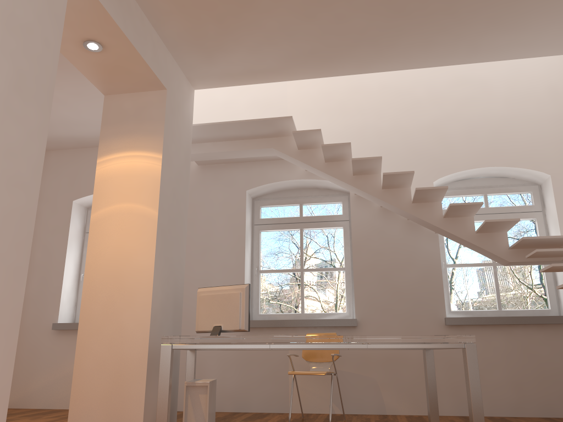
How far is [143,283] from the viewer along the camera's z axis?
4.04 metres

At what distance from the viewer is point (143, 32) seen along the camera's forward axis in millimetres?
4099

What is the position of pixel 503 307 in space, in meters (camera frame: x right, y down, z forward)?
(3.30, 1.44, 7.25)

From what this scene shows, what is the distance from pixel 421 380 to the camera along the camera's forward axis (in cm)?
524

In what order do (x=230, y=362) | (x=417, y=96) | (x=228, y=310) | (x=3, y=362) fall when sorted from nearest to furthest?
1. (x=3, y=362)
2. (x=228, y=310)
3. (x=230, y=362)
4. (x=417, y=96)

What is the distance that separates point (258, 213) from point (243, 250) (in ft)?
2.18

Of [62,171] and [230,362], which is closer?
[230,362]

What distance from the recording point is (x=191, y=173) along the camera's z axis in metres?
6.41

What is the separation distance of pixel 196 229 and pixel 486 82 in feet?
13.3

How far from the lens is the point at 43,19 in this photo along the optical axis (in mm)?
2773

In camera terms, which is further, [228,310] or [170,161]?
[170,161]

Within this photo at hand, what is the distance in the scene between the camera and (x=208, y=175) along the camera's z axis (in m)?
6.35

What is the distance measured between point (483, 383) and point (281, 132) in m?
3.45

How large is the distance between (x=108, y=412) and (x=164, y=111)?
2590 millimetres

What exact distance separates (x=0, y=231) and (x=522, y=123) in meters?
5.60

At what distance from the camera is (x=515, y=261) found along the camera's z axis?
478 centimetres

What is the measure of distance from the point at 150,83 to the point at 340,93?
2770mm

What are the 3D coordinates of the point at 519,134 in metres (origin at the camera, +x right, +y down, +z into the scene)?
(2.83, -0.91, 5.81)

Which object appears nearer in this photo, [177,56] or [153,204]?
[153,204]

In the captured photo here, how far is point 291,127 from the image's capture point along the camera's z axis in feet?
17.6

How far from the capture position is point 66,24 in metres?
3.64

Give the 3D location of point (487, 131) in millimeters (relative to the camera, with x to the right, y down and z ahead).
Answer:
(2490, -958, 5880)

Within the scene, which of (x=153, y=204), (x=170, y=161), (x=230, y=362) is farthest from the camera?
(x=230, y=362)
